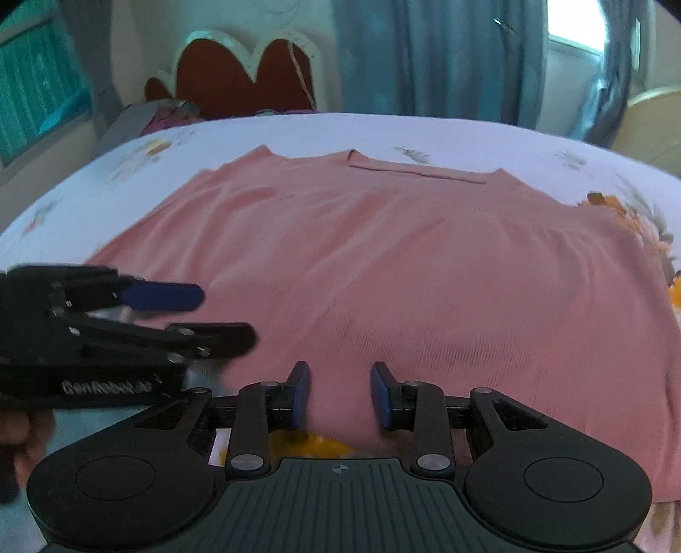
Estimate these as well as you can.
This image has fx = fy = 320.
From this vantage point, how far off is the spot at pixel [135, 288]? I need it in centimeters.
16.9
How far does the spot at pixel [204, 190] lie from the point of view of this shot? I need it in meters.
0.335
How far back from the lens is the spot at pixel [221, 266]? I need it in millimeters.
232
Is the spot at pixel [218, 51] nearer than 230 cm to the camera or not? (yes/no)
Yes
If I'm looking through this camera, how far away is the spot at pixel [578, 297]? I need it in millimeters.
177
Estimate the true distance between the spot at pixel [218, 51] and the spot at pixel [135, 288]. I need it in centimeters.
180.3
